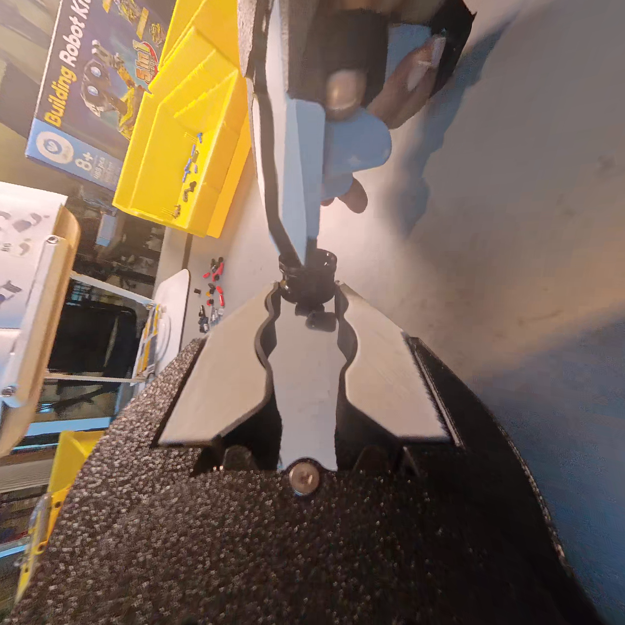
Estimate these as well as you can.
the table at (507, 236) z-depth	14 centimeters
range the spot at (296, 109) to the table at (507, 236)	12 centimeters
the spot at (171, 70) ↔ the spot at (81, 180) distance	27 centimeters
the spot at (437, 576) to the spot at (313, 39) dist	16 centimeters
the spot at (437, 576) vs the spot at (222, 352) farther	the spot at (222, 352)
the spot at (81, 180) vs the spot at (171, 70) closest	the spot at (171, 70)
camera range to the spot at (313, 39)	10 centimeters
